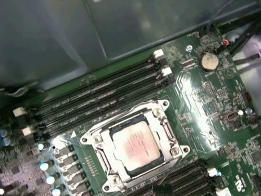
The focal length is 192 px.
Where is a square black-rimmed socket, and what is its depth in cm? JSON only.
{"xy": [165, 126], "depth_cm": 20.5}
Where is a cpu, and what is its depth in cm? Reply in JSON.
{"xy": [135, 147], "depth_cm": 19.8}
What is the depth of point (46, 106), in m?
0.20
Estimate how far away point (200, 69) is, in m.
0.22
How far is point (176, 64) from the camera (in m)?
0.21
